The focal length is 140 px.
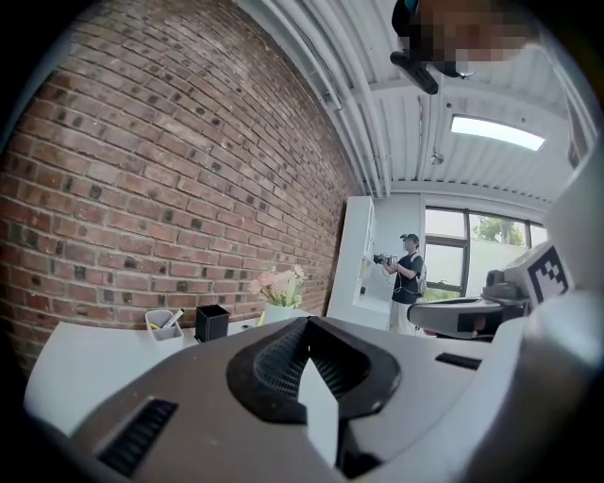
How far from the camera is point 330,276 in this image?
4.876ft

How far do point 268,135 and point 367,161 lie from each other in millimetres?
1581

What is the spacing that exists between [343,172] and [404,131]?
101.2 centimetres

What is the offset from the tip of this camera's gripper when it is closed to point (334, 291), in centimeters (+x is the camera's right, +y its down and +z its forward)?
(30.5, 43.1, 126.2)

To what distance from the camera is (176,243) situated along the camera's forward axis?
1.272 ft

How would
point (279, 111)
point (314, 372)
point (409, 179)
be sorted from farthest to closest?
point (409, 179) > point (279, 111) > point (314, 372)

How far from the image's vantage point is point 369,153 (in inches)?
56.47

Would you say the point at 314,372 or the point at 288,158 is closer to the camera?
the point at 314,372

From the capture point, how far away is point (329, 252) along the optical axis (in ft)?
4.559

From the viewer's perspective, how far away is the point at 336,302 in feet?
4.383

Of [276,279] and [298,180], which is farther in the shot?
[298,180]

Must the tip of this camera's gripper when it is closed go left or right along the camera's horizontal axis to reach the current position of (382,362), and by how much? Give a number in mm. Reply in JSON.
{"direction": "right", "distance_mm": 26}

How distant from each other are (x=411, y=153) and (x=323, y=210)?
1.766 meters

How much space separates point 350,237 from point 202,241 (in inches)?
49.88

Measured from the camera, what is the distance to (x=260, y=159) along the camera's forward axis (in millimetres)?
627

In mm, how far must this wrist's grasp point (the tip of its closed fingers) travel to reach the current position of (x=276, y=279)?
226

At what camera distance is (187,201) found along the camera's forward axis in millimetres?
403

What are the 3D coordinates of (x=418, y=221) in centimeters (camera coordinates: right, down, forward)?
(197.4, -37.3, 204.2)

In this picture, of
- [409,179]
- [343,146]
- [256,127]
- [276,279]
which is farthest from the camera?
[409,179]

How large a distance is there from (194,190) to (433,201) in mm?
3273

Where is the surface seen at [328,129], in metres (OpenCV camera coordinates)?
(0.246, -1.095, 1.151)

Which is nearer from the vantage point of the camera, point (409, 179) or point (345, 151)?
point (345, 151)

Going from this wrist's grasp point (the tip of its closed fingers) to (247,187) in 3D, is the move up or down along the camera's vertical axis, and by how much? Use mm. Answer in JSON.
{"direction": "up", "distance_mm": 305}

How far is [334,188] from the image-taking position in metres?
1.338

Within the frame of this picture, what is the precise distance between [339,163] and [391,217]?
1.517 m

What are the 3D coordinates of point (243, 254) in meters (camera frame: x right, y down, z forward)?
(-0.272, 0.052, 0.624)

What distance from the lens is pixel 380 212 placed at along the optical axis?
7.775ft
